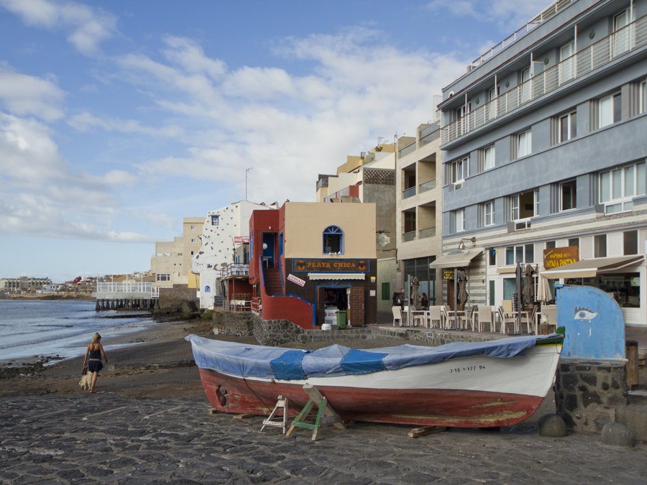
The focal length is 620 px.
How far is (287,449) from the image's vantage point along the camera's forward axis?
27.6ft

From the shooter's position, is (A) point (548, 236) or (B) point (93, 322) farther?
(B) point (93, 322)

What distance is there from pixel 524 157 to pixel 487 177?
2676mm

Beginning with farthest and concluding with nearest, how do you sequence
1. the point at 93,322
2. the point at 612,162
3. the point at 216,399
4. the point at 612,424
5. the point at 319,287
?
1. the point at 93,322
2. the point at 319,287
3. the point at 612,162
4. the point at 216,399
5. the point at 612,424

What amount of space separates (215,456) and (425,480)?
2857 mm

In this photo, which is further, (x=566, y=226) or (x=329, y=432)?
(x=566, y=226)

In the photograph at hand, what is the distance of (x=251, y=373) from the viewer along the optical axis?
32.9 feet

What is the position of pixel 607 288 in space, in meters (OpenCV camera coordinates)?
(9.36, 1.52, 20.71)

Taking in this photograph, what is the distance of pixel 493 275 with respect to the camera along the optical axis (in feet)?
87.7

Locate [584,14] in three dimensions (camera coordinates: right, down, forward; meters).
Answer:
(8.68, -7.60, 20.82)

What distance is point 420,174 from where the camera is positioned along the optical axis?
34.5 meters

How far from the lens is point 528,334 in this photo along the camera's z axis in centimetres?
1815

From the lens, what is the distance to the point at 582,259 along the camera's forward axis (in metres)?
21.7

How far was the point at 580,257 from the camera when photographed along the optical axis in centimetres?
2181

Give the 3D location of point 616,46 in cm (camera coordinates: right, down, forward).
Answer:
(935, -627, 2004)

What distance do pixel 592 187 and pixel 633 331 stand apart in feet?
18.8

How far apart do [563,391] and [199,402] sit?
7.47 m

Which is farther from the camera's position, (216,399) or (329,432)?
(216,399)

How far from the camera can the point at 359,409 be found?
367 inches

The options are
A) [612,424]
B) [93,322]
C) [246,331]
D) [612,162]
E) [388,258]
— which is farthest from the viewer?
[93,322]

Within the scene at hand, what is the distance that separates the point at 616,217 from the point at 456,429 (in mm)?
13650

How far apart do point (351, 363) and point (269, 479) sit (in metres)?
2.33

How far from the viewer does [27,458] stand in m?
8.28
